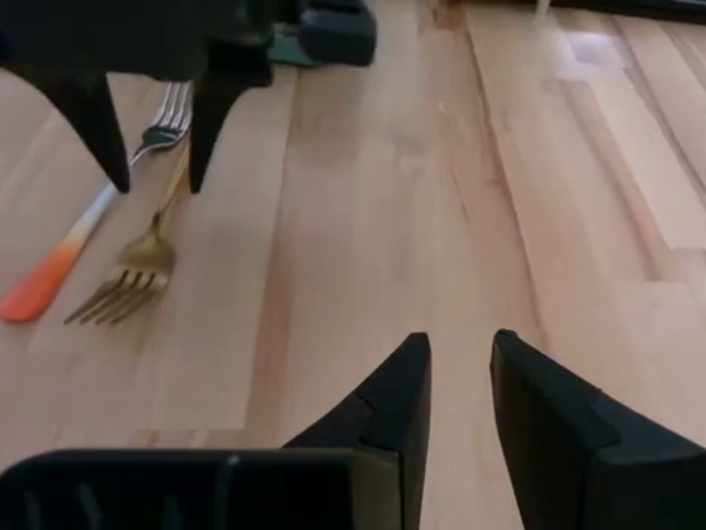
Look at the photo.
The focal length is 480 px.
Ignoring sideways offset, the gold fork is ahead of the fingertips along the gripper's axis by 10.8 centimetres.
In the left-right direction, the gold fork is displaced from the claw by 14.4 centimetres to the left.
